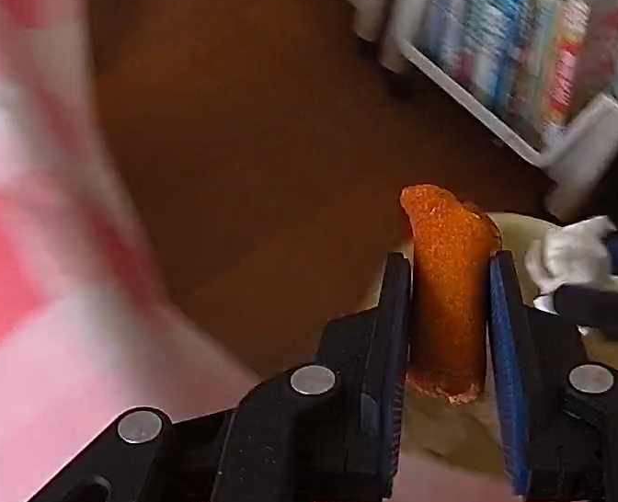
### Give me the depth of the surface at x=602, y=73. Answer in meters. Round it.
0.61 m

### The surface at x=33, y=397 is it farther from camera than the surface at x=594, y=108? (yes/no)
no

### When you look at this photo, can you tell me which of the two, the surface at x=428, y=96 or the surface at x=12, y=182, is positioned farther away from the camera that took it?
the surface at x=428, y=96

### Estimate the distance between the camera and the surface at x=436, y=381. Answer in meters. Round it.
0.11 m

